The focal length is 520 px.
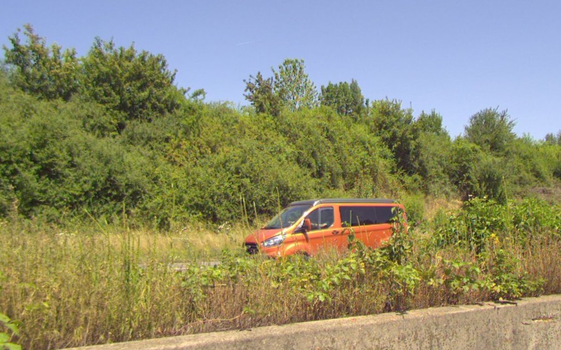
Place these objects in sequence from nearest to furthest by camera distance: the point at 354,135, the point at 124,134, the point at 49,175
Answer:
the point at 49,175 < the point at 124,134 < the point at 354,135

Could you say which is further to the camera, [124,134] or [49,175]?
[124,134]

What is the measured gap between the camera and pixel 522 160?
4402 centimetres

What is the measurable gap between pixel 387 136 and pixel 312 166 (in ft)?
30.4

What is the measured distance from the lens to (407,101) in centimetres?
3797

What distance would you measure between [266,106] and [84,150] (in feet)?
36.3

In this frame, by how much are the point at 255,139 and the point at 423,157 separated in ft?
44.8

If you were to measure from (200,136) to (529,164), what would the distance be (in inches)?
1184

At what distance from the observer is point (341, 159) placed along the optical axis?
33633mm

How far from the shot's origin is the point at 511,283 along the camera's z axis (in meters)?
3.77

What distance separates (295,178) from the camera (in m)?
27.7

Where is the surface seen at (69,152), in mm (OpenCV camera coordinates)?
(-9259, -908, 23030)

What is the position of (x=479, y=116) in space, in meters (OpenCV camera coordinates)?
(17.31, -4.85, 44.73)

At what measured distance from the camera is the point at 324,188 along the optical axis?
2943cm

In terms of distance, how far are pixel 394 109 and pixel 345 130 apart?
525 cm

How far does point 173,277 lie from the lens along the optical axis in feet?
40.2

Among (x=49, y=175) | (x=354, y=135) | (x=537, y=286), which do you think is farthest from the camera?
(x=354, y=135)

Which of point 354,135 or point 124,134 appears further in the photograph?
point 354,135

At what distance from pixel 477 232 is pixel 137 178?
2088 centimetres

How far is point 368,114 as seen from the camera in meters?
37.6

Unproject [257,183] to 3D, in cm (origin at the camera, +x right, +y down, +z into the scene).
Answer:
(-119, 44, 2695)

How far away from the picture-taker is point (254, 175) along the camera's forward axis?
27260 millimetres

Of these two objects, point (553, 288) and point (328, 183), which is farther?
point (328, 183)
